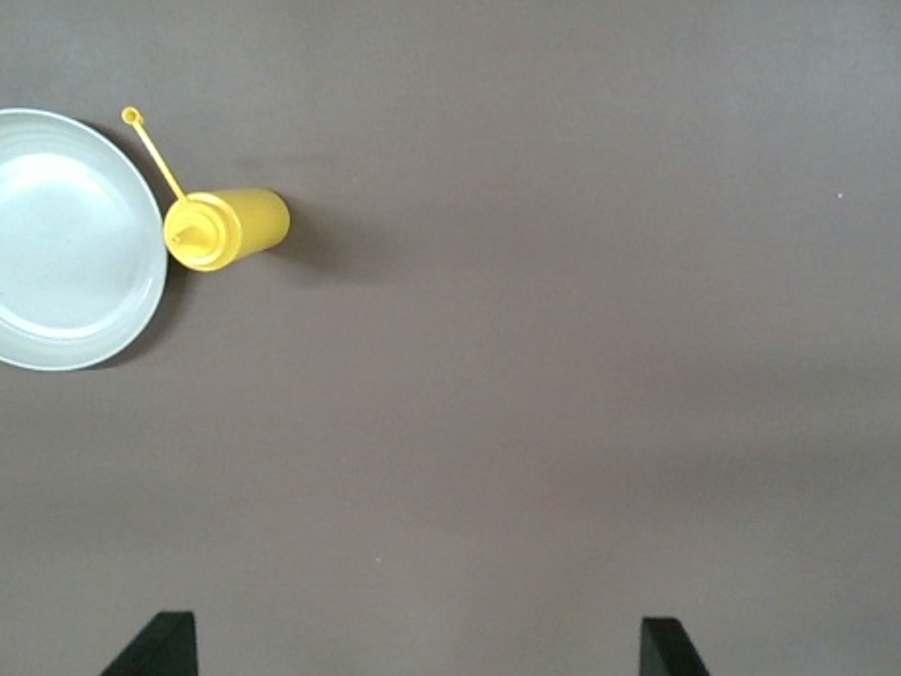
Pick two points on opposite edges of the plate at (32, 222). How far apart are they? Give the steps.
Real size ≈ 19.9 cm
Edges: (35, 110), (35, 369)
Size in pixels = 369 − 110 = 259 px
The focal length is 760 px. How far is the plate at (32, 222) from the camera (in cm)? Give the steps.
Distance = focal length × real size / size in pixels = 760 × 19.9 / 259 = 58.4 cm
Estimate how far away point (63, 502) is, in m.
0.652
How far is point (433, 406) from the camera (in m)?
0.636
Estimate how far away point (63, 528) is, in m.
0.658
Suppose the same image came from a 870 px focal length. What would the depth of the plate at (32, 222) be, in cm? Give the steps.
Distance = focal length × real size / size in pixels = 870 × 19.9 / 259 = 66.8 cm
